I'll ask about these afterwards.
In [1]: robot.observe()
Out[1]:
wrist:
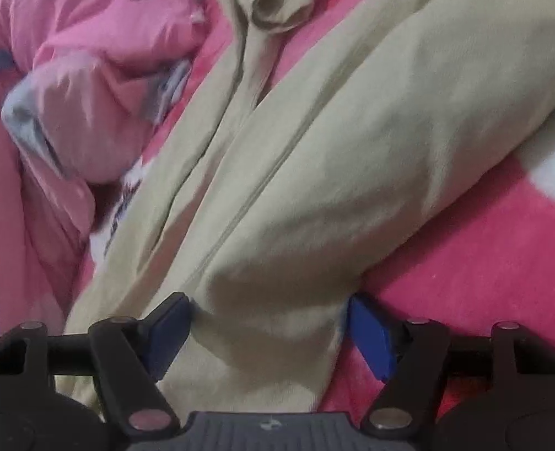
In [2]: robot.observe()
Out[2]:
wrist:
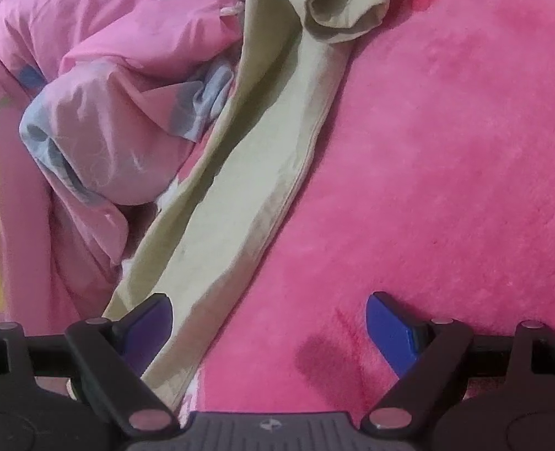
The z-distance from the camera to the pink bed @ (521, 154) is 11 cm.
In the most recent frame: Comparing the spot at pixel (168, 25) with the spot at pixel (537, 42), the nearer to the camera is the spot at pixel (537, 42).
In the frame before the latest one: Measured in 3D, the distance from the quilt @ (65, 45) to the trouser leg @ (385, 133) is 58 cm.
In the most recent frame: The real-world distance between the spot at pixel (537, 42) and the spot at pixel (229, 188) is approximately 23 cm.
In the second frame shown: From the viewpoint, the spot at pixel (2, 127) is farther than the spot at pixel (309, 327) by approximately 36 cm.
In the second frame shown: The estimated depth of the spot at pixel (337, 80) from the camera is 23 cm.
